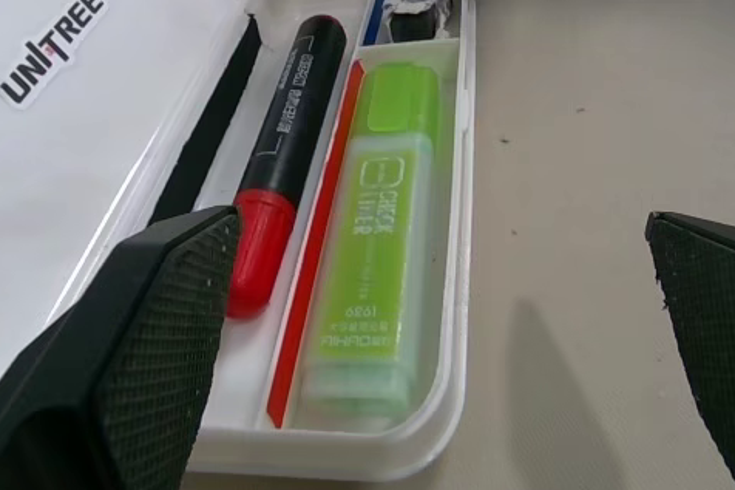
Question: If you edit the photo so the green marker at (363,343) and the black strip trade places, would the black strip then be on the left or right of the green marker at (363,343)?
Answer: Right.

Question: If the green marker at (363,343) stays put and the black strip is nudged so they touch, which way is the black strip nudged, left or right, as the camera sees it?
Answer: Right.

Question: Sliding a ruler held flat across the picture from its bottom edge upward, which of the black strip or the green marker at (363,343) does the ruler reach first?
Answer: The green marker.

